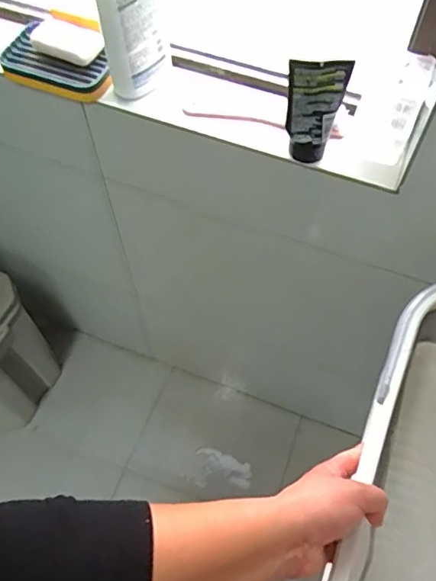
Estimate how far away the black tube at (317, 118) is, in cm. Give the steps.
Edges: (320, 61), (315, 163)
Actual size ≈ 12.2 cm
Size in pixels = √((320 - 315)² + (163 - 61)²) = 102 px
Focal length ≈ 510 px
Distance = focal length × actual size / size in pixels = 510 × 12.2 / 102 = 61.0 cm
